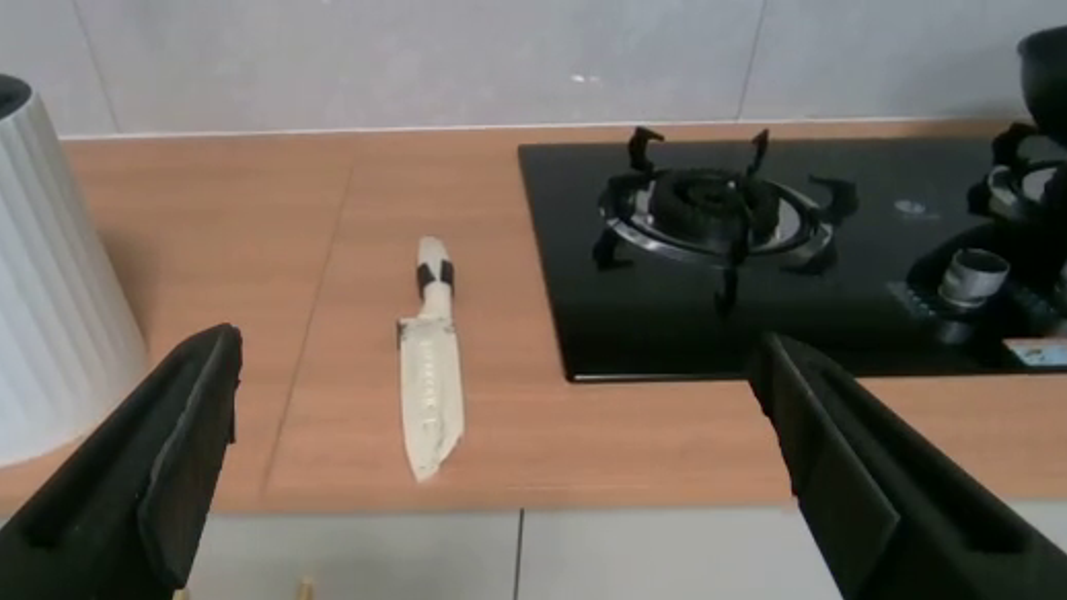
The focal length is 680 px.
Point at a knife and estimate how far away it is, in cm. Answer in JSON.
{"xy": [432, 370], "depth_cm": 48.1}
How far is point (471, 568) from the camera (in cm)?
48.9
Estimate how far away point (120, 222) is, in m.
0.669
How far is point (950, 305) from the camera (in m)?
0.553
